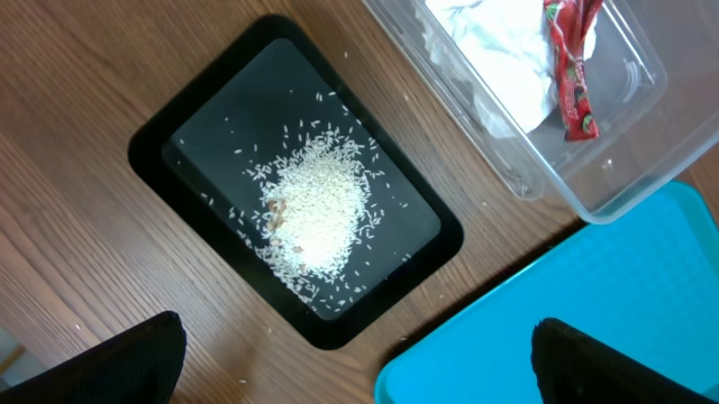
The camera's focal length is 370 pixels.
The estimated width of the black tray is 20.5 cm.
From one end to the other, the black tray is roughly 29.6 cm.
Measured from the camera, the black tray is 34.5 cm away.
